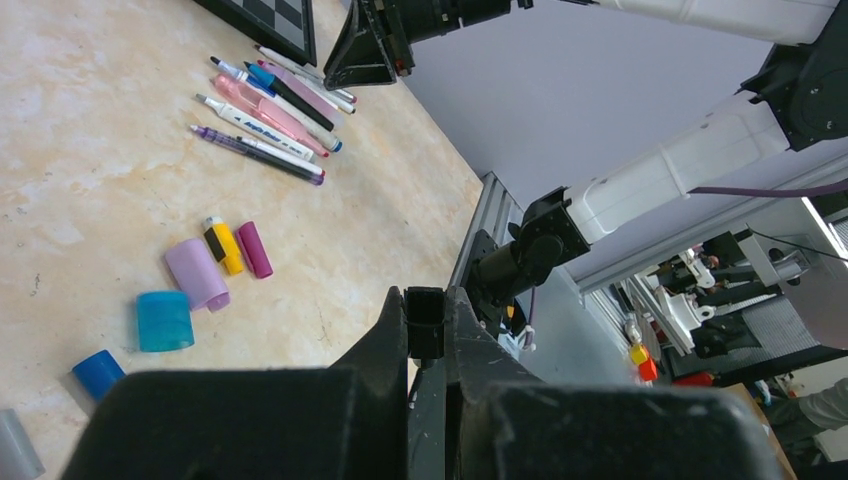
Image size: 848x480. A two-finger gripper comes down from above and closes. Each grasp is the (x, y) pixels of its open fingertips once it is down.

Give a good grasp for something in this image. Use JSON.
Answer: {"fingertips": [[234, 221], [271, 285]]}

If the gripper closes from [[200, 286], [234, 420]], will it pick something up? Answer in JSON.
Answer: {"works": false, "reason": "finger_hits_object"}

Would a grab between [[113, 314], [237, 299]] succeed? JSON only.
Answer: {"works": true}

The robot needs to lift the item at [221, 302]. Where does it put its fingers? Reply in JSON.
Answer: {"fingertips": [[158, 234], [198, 365]]}

